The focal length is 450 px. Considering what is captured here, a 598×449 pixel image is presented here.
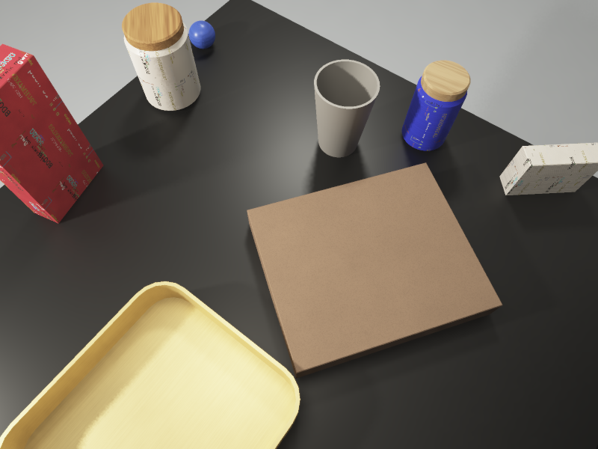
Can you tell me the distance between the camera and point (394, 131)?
25.12 inches

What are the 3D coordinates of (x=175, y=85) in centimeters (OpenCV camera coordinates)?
(-16.5, -18.5, 60.2)

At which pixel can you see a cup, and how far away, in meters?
[347,92], 0.585 meters

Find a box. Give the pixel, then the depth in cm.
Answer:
(40, 139), 48.3 cm

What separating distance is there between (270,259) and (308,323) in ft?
0.274

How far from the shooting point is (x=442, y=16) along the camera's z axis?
2.144m

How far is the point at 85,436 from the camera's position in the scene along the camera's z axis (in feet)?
1.478

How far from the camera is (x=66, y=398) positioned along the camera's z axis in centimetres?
46.6

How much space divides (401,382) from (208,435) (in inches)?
8.15

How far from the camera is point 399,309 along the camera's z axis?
1.584ft

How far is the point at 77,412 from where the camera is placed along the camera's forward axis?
1.510ft

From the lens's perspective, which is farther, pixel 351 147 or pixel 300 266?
pixel 351 147

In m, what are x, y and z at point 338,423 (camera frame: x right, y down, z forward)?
(0.041, 0.205, 0.463)

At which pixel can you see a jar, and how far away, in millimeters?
(435, 105), 541 millimeters

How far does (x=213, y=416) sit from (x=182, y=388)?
44mm

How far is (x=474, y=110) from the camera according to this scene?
6.171ft

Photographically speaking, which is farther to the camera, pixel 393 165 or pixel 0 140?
pixel 393 165

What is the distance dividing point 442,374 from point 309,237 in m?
0.207

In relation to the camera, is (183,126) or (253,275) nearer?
(253,275)

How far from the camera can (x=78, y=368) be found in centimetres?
45.6
